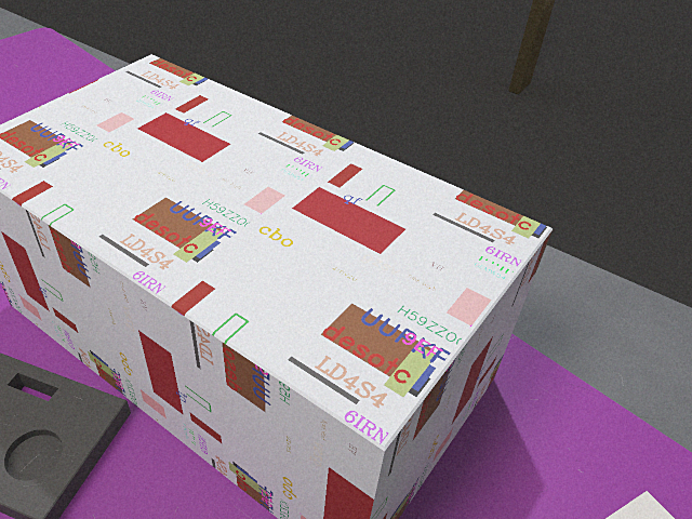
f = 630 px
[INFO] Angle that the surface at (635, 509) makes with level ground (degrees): 0 degrees
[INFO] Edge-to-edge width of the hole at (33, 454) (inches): 1.0 inches
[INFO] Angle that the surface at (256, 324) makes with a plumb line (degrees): 90 degrees
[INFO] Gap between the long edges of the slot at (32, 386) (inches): 0.3 inches
